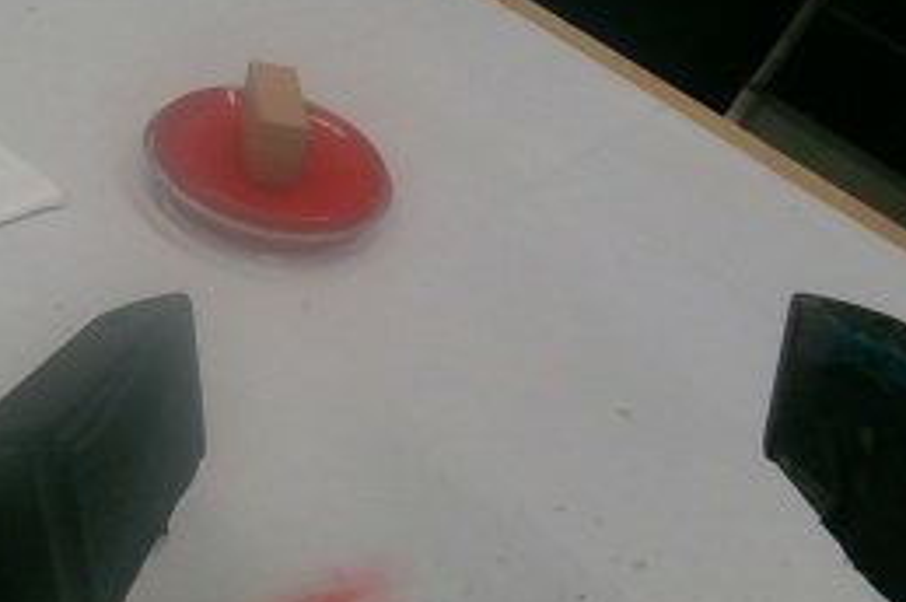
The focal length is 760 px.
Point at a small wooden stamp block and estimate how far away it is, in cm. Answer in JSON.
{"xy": [274, 124], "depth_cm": 21.7}
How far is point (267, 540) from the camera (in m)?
0.165
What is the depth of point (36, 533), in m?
0.062
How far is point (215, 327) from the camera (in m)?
0.205
